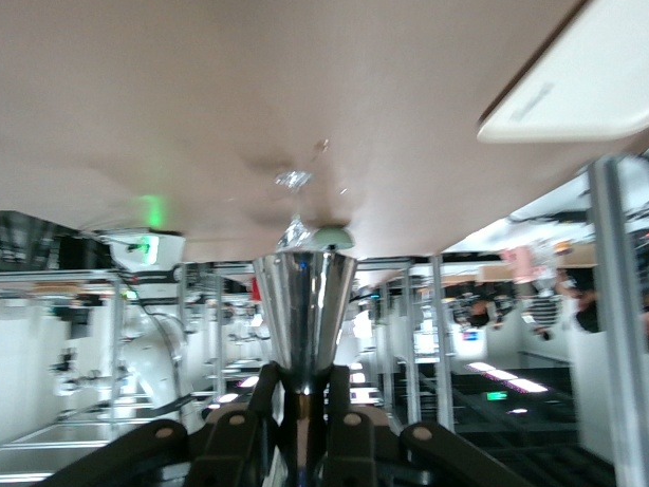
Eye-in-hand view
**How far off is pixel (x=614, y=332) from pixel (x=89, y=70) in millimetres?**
767 millimeters

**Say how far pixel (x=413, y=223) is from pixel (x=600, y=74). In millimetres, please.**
769 millimeters

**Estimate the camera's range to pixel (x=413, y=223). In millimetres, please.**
1182 millimeters

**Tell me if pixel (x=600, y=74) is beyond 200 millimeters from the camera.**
yes

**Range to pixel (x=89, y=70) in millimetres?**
399 millimeters

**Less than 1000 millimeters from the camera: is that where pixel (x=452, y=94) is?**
yes

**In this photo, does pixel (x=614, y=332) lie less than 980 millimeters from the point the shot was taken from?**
yes

